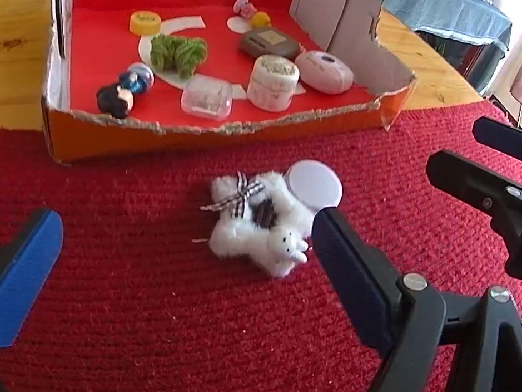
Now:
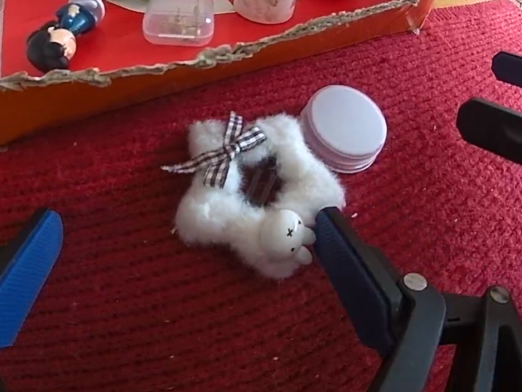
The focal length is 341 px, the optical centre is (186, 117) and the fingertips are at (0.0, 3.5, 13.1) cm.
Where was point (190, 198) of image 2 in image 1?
[221, 225]
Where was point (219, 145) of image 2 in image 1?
[235, 192]
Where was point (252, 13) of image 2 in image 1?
[259, 101]
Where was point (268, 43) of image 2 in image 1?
[267, 124]
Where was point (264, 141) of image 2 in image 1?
[263, 188]
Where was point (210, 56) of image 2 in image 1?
[228, 127]
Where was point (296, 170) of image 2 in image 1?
[285, 206]
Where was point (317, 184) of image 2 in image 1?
[300, 214]
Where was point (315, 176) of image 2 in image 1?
[298, 209]
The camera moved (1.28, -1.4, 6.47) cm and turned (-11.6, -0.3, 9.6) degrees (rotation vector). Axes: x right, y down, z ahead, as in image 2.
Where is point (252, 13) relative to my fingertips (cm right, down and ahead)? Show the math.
In image 1: (259, 101)
Lens distortion: small
Corrected for the turn = (259, 101) rotated by (11.6, 0.3, -9.6) degrees = (254, 18)
Shift in y = 18 - 13 = 5 px, too small to triangulate
Depth by eye ≈ 17.8 cm
Right of the camera ≈ 3.6 cm
Down from the camera ≈ -5.7 cm
Offset = (right, down, depth) - fingertips = (3.6, -5.7, 17.8) - (0.0, 3.5, 13.1) = (3.6, -9.2, 4.7) cm
Would the fingertips close on that exact spot? no
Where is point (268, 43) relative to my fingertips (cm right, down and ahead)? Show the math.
In image 1: (267, 124)
Lens distortion: small
Corrected for the turn = (267, 124) rotated by (11.6, 0.3, -9.6) degrees = (265, 40)
Shift in x = 265 - 268 = -3 px, too small to triangulate
Depth by eye ≈ 11.4 cm
Right of the camera = (x - centre x) · depth / focal length = (268 - 186) · 11.4 / 341 = 2.7 cm
Down from the camera = (y - centre y) · depth / focal length = (43 - 117) · 11.4 / 341 = -2.5 cm
Offset = (right, down, depth) - fingertips = (2.7, -2.5, 11.4) - (0.0, 3.5, 13.1) = (2.7, -6.0, -1.7) cm
Would the fingertips close on that exact spot? no
